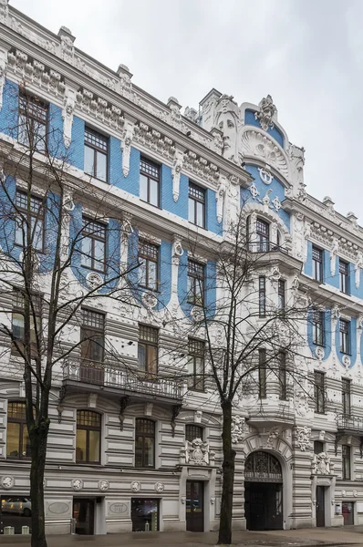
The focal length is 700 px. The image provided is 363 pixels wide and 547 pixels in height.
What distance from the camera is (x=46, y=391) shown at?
1797 centimetres

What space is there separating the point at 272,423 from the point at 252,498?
4.57 m

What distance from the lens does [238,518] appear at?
31719 millimetres

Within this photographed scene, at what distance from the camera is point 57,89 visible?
1099 inches

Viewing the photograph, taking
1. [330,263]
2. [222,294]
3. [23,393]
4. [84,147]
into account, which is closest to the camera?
[23,393]

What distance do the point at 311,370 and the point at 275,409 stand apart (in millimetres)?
6087

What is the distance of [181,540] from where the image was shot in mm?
25594

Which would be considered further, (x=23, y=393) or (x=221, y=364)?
(x=221, y=364)

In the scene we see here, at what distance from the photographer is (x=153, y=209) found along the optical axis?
102ft

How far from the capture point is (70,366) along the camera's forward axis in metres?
25.7

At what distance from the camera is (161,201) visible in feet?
104

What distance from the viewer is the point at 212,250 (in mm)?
33188

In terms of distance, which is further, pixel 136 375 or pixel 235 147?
pixel 235 147

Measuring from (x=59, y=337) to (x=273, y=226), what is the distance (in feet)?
53.1

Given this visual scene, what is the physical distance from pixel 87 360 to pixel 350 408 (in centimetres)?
2119

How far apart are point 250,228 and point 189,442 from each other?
11.6 metres

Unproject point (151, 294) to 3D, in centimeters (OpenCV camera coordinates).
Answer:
(-122, 84, 2881)

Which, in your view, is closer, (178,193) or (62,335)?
(62,335)

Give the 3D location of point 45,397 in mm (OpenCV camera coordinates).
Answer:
(-3504, 3176, 18031)

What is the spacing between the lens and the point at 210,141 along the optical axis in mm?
35406

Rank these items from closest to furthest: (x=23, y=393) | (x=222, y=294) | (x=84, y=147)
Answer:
1. (x=23, y=393)
2. (x=84, y=147)
3. (x=222, y=294)

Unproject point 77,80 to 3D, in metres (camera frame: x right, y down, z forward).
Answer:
(-4.20, -7.83, 28.50)

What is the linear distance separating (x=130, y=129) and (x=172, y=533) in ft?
55.9
